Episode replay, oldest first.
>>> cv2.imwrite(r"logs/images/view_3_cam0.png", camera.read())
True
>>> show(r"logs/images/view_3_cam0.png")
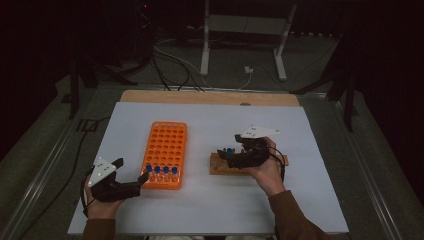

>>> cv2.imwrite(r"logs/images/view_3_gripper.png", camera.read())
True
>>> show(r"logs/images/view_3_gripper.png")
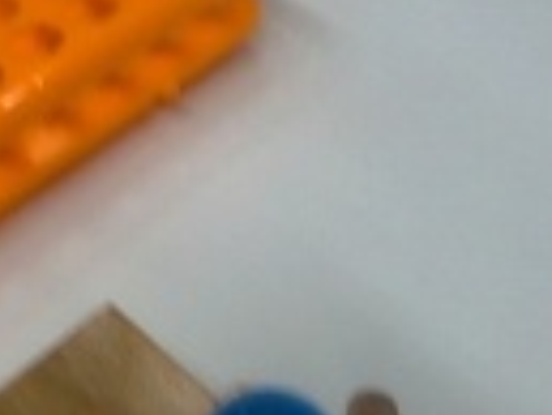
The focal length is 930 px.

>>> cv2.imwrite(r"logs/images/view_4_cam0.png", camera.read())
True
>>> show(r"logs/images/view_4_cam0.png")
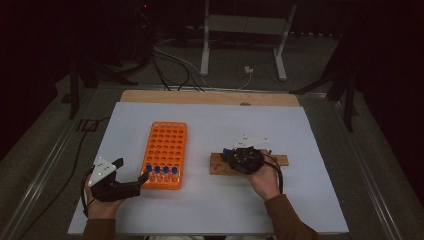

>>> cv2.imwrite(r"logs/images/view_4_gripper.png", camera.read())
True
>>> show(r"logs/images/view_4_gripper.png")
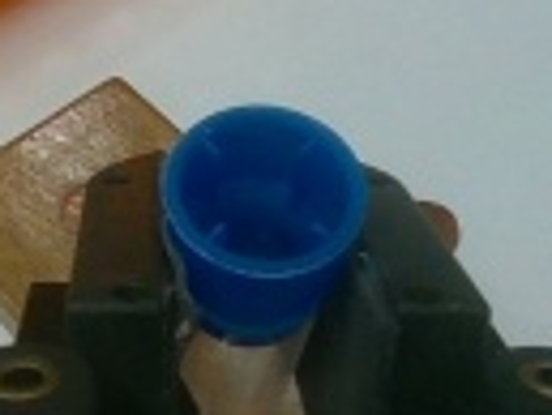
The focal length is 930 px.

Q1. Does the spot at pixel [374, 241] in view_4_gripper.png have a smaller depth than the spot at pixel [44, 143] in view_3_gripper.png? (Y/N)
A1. Y

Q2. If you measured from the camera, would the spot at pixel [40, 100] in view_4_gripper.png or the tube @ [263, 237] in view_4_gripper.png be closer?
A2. tube @ [263, 237] in view_4_gripper.png

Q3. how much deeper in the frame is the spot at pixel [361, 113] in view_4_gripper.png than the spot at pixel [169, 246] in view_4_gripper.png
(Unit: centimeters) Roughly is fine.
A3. 16

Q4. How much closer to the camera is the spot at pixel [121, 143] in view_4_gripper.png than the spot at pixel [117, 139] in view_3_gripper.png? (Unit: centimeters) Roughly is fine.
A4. 18

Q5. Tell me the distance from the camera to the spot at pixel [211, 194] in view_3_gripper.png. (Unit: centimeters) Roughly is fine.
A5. 29

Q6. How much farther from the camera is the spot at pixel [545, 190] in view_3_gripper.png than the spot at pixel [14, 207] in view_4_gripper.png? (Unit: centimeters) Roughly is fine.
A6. 18

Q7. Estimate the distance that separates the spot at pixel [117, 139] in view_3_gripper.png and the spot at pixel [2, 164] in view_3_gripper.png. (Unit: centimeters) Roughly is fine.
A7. 5

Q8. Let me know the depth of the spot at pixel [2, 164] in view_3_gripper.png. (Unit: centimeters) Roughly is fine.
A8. 27

